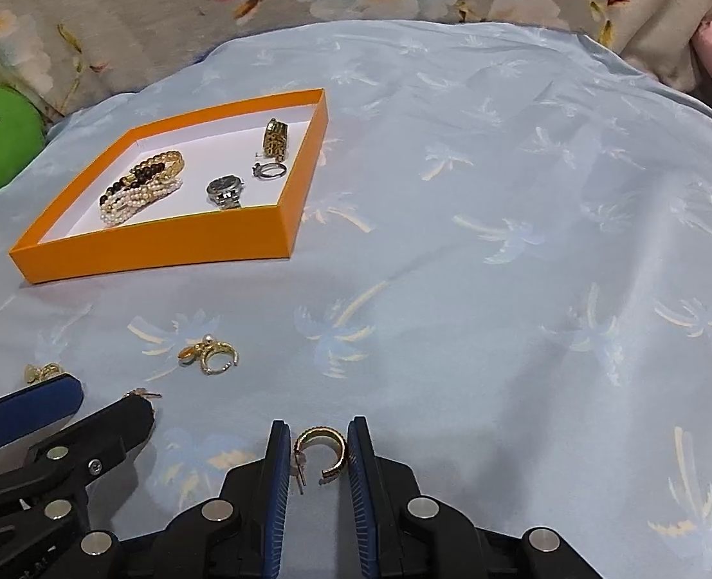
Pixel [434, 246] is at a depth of 19.9 centimetres.
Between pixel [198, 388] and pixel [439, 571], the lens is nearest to pixel [439, 571].
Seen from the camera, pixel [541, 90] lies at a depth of 33.7 centimetres.
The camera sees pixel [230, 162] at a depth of 30.1 centimetres.
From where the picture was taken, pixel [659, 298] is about 15.9 centimetres away.
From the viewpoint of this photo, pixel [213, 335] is 16.9 centimetres away.
